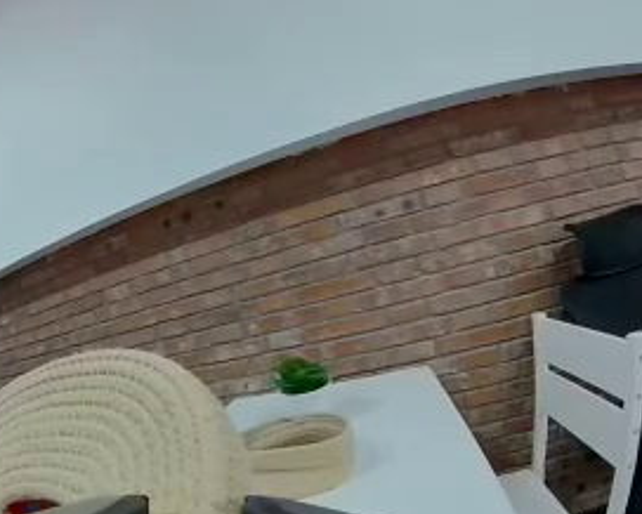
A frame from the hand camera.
The range from the camera to pixel (133, 310) is 111.6 cm.
Pixel (199, 114) is at a depth of 100.0 cm.
Depth-wise, of pixel (123, 293) and pixel (298, 390), the nearer is pixel (298, 390).
The distance between the lens and pixel (466, 189) is 108.4 cm.
From where the picture was taken, pixel (348, 281) is about 108.5 cm away.
From where the picture was taken, pixel (466, 284) is about 107.0 cm away.
The segment joining pixel (123, 293) and pixel (466, 189) has a length of 114.2 cm.
